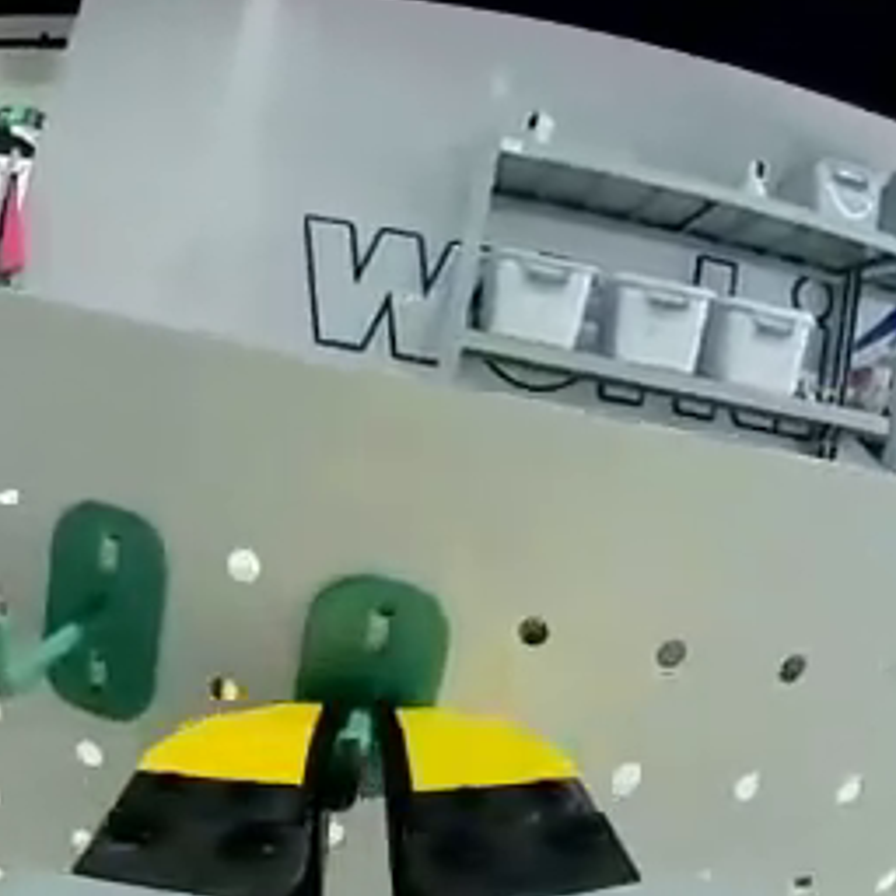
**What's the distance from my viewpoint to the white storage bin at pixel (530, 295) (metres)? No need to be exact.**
1.98 m

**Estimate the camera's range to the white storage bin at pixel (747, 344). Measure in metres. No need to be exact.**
1.92 m

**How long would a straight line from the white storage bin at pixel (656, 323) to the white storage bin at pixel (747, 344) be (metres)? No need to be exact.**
0.30 m

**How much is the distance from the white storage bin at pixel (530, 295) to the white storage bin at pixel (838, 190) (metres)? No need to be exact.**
1.18 m

